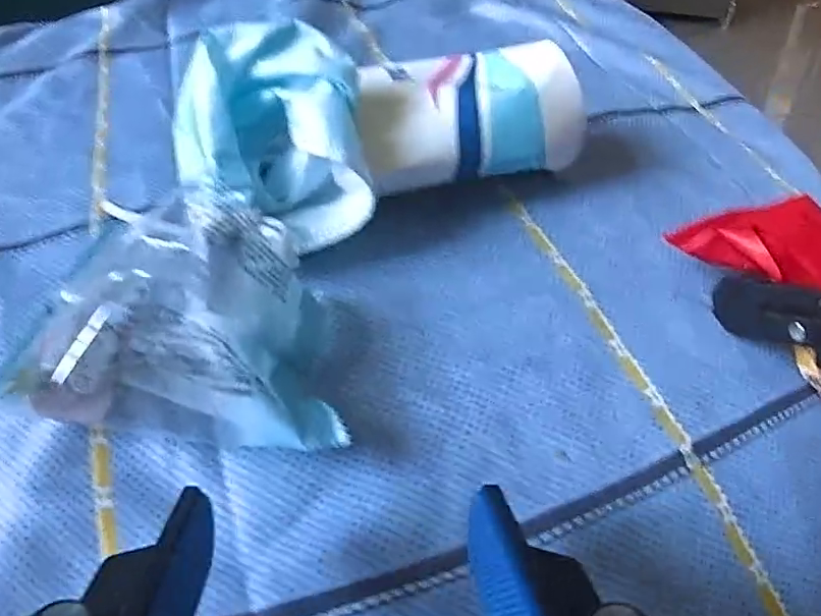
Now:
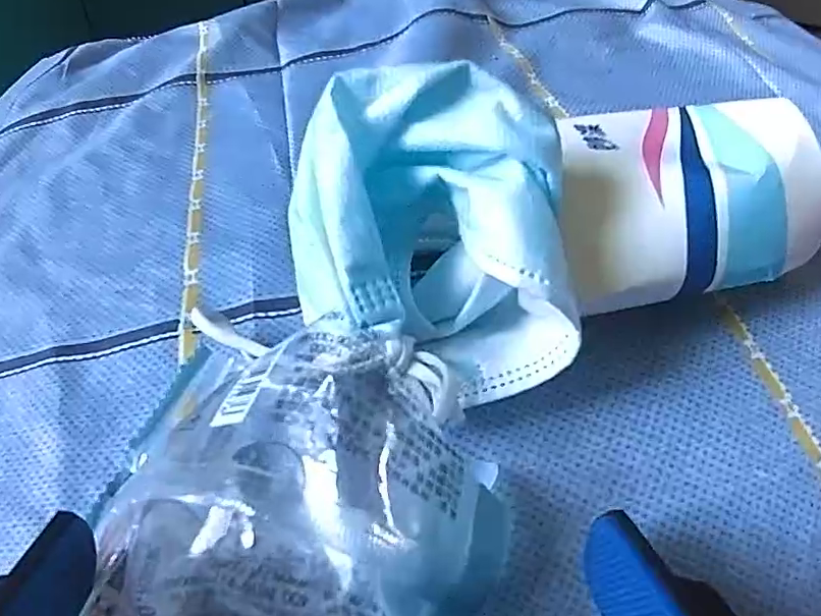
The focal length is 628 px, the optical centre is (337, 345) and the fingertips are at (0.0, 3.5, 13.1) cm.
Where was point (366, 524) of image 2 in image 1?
[224, 305]
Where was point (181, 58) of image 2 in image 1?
[87, 37]
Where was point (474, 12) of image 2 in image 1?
out of view
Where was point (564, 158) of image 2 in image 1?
[362, 80]
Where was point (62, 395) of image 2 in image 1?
out of view
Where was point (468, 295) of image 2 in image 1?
[299, 178]
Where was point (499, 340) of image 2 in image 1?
[322, 210]
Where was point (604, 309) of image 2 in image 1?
[399, 187]
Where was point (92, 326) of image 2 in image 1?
[21, 231]
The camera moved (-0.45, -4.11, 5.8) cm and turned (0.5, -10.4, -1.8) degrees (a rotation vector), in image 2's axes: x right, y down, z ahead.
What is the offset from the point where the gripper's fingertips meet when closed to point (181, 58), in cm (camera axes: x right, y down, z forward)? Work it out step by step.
Same point in image 1: (87, 37)
Lens distortion: too large to triangulate
Depth by eye ≈ 29.3 cm
Right of the camera ≈ -8.0 cm
Down from the camera ≈ -14.8 cm
Offset = (right, down, depth) - fingertips = (-8.0, -14.8, 29.3) - (0.0, 3.5, 13.1) = (-8.0, -18.3, 16.2) cm
Between the fingers? no
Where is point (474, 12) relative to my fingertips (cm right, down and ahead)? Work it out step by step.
Same point in image 1: out of view, so can't triangulate
Depth by eye ≈ 28.4 cm
Right of the camera ≈ 7.0 cm
Down from the camera ≈ -17.1 cm
Offset = (right, down, depth) - fingertips = (7.0, -17.1, 28.4) - (0.0, 3.5, 13.1) = (7.0, -20.6, 15.3) cm
Between the fingers? no
